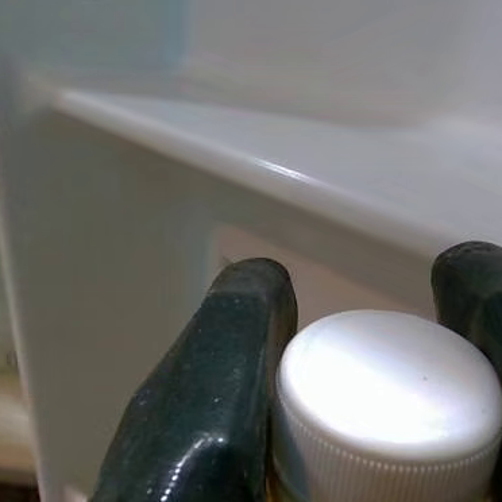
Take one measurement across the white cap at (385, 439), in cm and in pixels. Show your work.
True span ≈ 2.5 cm
Endpoints: (273, 429), (496, 449)
Span in the image = √((496 − 273)² + (449 − 429)²) = 224 px
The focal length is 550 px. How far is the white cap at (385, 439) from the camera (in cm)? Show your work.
Depth = focal length × true span ÷ span in the image = 550 × 2.5 ÷ 224 = 6.1 cm
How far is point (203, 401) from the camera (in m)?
0.059
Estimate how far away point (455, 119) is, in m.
0.167
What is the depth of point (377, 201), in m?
0.112
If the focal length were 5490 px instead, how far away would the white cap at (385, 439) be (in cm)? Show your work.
Depth = focal length × true span ÷ span in the image = 5490 × 2.5 ÷ 224 = 61.3 cm
